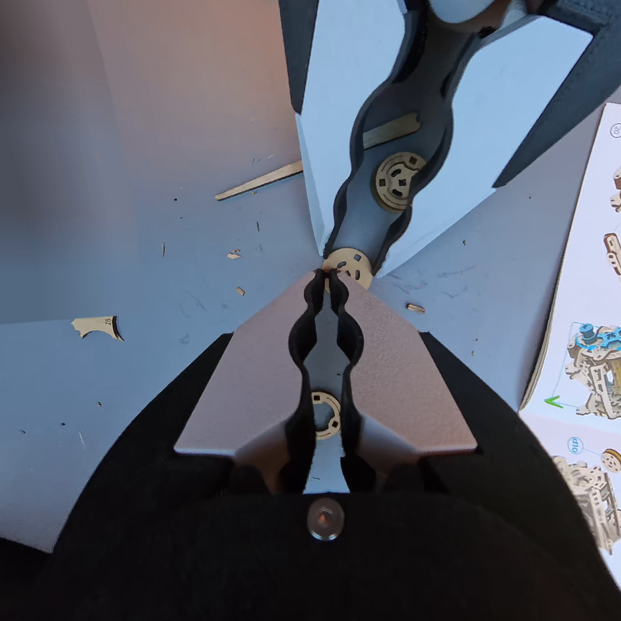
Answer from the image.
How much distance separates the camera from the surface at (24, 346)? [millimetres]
177mm
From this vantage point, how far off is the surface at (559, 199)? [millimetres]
141mm
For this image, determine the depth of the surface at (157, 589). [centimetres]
4.6cm
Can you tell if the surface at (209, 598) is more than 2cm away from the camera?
yes
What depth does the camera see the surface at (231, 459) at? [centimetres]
6.5cm
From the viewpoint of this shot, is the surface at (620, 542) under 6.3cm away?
no
